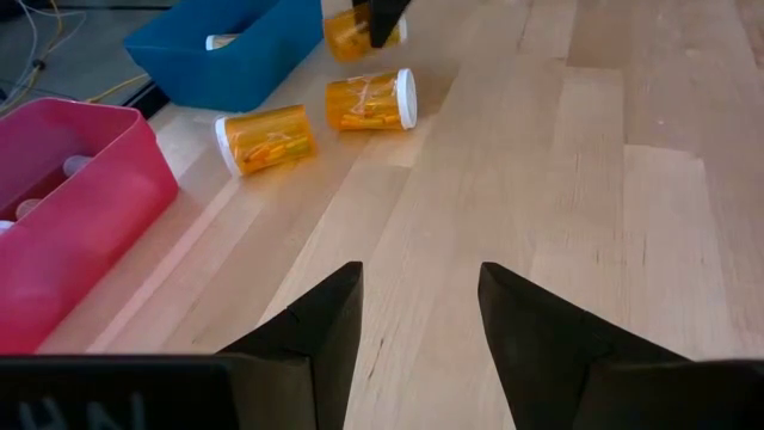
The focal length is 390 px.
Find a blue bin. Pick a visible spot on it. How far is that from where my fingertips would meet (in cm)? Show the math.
Where the fingertips would meet: at (421, 288), depth ≈ 11.0 cm
Blue bin: at (221, 79), depth ≈ 35.0 cm
Forward = object depth - fingertip depth = 35.0 - 11.0 = 24.0 cm
Right of the fingertips ≈ -15.9 cm
Down from the fingertips ≈ -14.7 cm
Distance = √(forward² + right² + down²) = √(24.0² + (-15.9)² + (-14.7)²) = 32.3 cm
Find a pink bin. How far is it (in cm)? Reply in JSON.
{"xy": [65, 244], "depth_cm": 23.6}
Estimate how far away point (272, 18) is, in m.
0.361
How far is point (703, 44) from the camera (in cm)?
35.7
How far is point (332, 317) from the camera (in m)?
0.075
